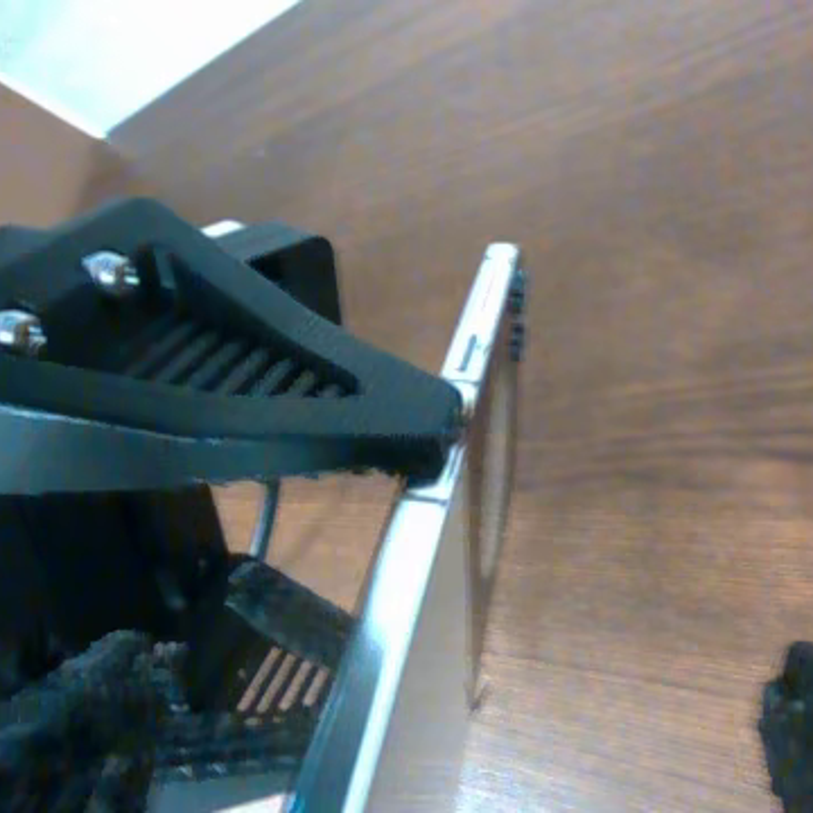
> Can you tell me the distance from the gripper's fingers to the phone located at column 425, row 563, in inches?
Approximately 0.6 inches.
